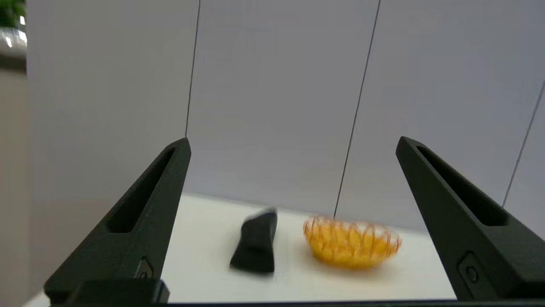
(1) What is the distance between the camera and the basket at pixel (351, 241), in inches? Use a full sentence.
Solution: The camera sees the basket at pixel (351, 241) at a depth of 21.3 inches.
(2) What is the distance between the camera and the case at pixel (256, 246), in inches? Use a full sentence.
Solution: The camera sees the case at pixel (256, 246) at a depth of 17.3 inches.
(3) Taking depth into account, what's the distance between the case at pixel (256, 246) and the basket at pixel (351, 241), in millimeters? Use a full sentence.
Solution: The Euclidean distance from the case at pixel (256, 246) to the basket at pixel (351, 241) measures 208 millimeters.
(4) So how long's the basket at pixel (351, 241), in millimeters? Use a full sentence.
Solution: The overall length of the basket at pixel (351, 241) works out to 166 millimeters.
